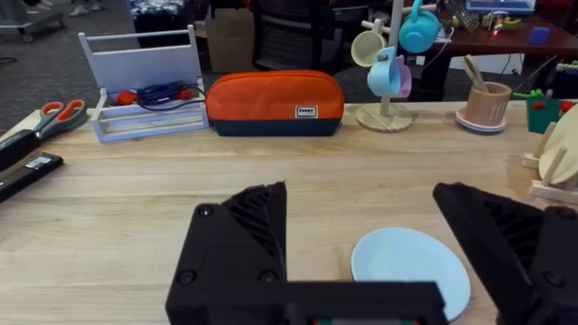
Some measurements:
**Question:** I'd like to know which is nearer the camera: the white tray near [143, 83] or the mug tree near [392, 63]. Answer in a sentence.
**Answer:** The nearer to the camera, of the white tray near [143, 83] and the mug tree near [392, 63], is the mug tree.

**Question:** Estimate how far from the lens the spot at [13, 97] is. (in meters) Answer in a sentence.
**Answer:** The estimated depth of the spot at [13, 97] from the camera is 2.934 m.

**Question:** how far away is the spot at [196, 193] from the camera in this shot
(in meters) Answer in a sentence.
**Answer:** The spot at [196, 193] is at a depth of 0.449 m.

